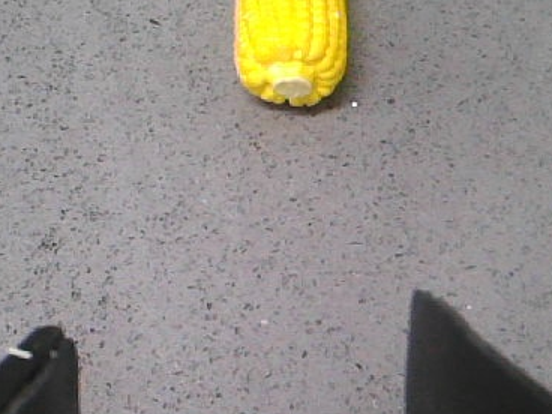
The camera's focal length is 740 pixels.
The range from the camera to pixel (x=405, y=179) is 32.7 cm.
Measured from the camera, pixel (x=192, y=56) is 36.0 cm away.
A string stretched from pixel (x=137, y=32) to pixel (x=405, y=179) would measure 15.3 cm.
